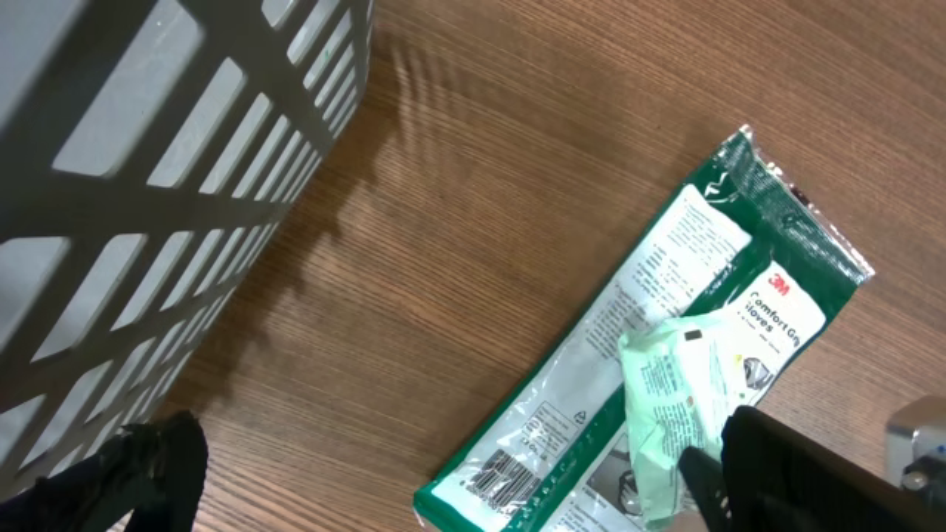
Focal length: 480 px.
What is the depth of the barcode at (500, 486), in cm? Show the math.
Physical size ≈ 3.0 cm
Edge pixels: (488, 502), (519, 463)
Size in pixels = √((519 - 488)² + (502 - 463)²) = 50 px
Depth = focal length × physical size / size in pixels = 480 × 3.0 / 50 = 28.8 cm
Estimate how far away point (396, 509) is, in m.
0.290
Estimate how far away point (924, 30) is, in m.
0.322
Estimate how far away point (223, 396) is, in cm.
27.4
